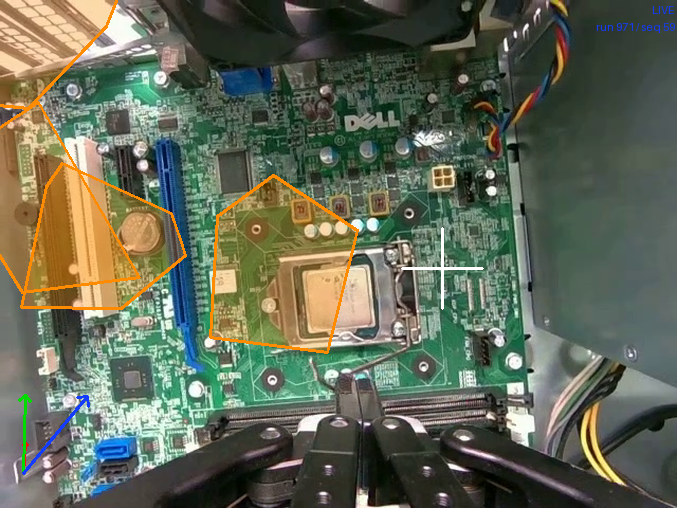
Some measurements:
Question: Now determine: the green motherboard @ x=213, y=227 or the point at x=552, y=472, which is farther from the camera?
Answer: the green motherboard @ x=213, y=227

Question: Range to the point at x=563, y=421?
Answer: 7.6 inches

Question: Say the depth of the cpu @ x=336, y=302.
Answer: 8.0 inches

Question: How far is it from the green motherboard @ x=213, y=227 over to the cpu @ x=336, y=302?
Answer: 2.9 inches

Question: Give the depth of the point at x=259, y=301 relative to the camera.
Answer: 8.3 inches

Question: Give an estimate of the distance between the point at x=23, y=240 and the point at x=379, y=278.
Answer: 7.3 inches

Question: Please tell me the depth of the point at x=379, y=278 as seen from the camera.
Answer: 8.0 inches

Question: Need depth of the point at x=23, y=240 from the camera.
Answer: 8.5 inches

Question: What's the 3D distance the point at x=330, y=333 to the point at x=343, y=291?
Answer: 0.9 inches

